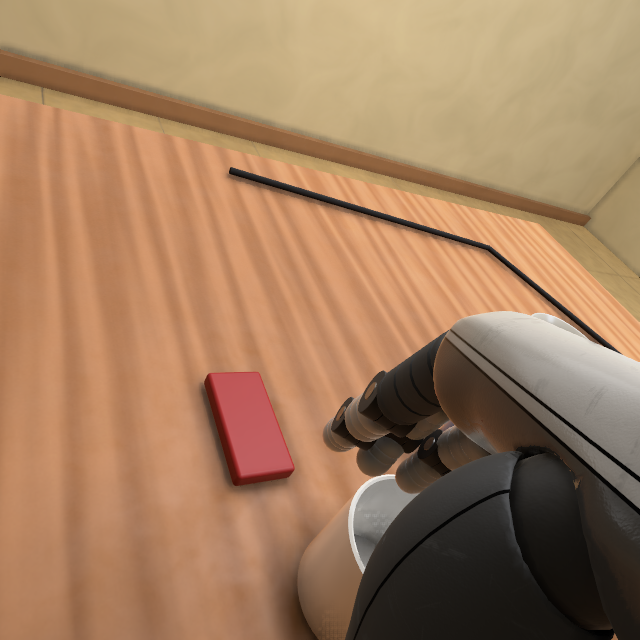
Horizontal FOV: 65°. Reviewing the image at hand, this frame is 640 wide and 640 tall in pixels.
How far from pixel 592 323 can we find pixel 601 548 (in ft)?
3.844

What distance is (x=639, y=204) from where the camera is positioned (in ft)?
14.356

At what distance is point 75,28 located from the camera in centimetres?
218.7

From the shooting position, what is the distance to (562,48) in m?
3.229

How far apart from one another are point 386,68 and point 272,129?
2.459ft

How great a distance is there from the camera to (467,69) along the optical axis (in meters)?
3.081

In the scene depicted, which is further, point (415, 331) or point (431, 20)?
point (431, 20)

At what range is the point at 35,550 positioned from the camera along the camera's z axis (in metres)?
0.351

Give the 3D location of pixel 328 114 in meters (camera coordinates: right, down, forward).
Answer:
(0.050, -1.213, 2.955)

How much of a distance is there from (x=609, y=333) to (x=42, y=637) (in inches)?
45.34

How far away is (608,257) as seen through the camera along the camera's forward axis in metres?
4.380

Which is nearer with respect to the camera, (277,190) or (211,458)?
(211,458)

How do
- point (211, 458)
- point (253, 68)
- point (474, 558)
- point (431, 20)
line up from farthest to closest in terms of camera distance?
point (431, 20) → point (253, 68) → point (211, 458) → point (474, 558)

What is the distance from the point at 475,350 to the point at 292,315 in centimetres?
52.9

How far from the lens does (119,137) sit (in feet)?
2.606

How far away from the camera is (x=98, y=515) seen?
1.263ft

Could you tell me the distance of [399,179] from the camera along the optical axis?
3.456m

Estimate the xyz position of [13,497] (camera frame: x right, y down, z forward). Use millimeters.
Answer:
(-226, 131, 368)

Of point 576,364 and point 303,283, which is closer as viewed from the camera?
point 576,364

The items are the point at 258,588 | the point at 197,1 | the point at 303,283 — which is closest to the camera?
the point at 258,588

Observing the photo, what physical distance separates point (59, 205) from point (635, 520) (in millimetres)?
678

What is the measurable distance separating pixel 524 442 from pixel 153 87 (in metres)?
2.793

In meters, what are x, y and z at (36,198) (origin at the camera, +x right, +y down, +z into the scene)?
(-0.345, -0.148, 0.609)
